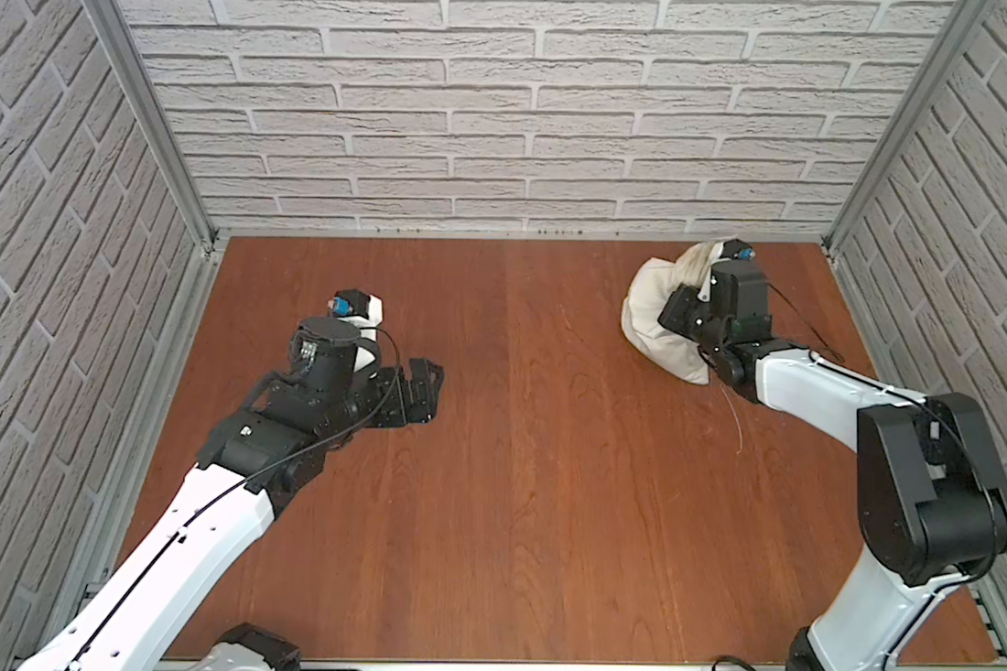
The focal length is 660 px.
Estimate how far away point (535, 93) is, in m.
1.037
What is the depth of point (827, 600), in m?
0.837
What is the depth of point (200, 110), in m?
1.065
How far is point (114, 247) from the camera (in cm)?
97.6
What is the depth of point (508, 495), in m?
0.921
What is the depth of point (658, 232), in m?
1.271
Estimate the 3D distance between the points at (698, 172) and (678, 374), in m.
0.374
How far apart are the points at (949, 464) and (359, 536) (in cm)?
67.0
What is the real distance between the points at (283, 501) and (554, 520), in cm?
45.4
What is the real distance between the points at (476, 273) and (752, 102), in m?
0.533
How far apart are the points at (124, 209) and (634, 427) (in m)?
0.832
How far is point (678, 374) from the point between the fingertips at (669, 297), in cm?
12.5
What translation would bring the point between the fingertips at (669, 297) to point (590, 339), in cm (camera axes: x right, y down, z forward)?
-10.2, 6.7, 10.0
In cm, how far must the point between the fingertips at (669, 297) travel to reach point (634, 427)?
19.9
